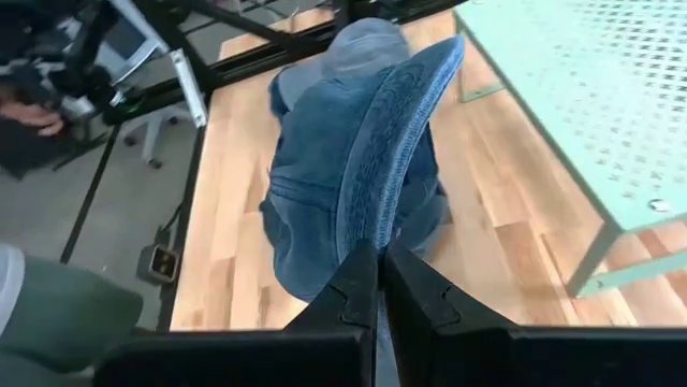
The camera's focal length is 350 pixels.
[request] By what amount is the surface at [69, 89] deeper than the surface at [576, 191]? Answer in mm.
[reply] 316
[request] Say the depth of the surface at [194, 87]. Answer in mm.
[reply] 710
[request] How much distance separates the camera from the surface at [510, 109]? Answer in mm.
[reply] 505
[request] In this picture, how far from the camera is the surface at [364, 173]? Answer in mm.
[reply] 111
